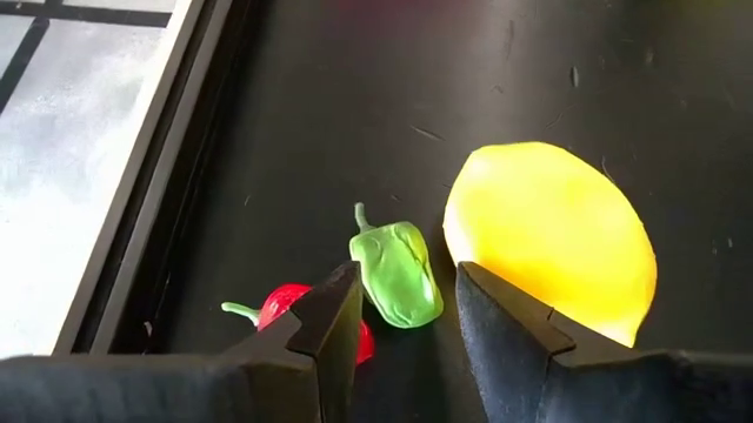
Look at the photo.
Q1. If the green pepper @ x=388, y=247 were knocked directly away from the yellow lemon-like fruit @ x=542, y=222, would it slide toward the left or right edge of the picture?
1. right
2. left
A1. 2

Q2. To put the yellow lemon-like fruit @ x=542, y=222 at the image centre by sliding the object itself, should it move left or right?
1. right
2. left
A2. 2

